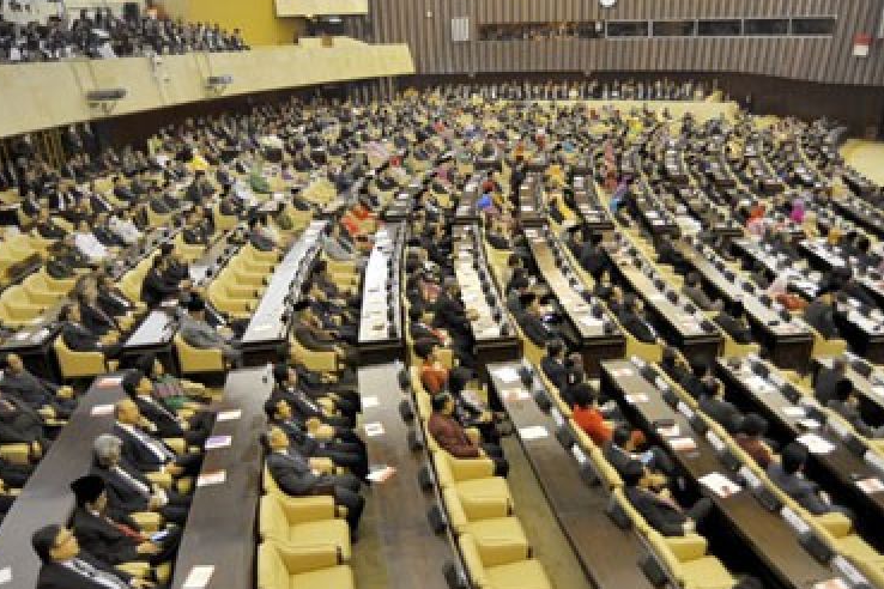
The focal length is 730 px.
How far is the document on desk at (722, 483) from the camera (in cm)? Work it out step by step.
Edges: (697, 478), (742, 489)
True size ≈ 34.9 cm
Apparent size = √((742 - 697)² + (489 - 478)²) = 46 px
Distance from the camera = focal length × true size / apparent size = 730 × 34.9 / 46 = 553.8 cm
